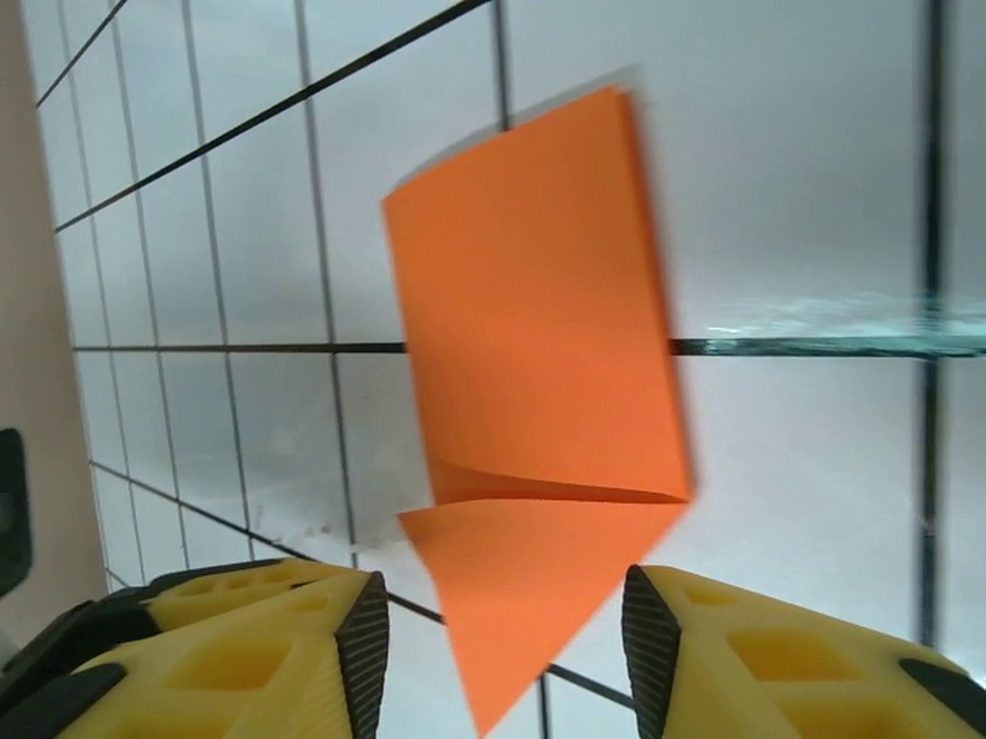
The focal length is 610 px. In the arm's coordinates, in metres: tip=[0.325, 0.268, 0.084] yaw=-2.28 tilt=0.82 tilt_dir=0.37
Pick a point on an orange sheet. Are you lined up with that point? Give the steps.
Orange sheet: at (526, 245)
Going straight down, the gripper lands at: (712, 490)
Error right in the image ≈ -0.054 m
Error up in the image ≈ 0.062 m
Image right, in the arm's axes = (cos(yaw), sin(yaw)) = (cos(-2.28), sin(-2.28)) = (-0.651, -0.759)
Image up, in the arm's axes = (-sin(yaw), cos(yaw)) = (0.759, -0.651)
Move = error right × image right + error up × image up = -0.054 × (-0.651, -0.759) + 0.062 × (0.759, -0.651) = (0.082, 0.001) m
New position = tip + move = (0.325, 0.268) + (0.082, 0.001) = (0.407, 0.269) m
Distance to move = √(0.082² + 0.001²) = 0.082 m
Lined up (within 0.02 m)? 0.082 ≥ 0.02, so no
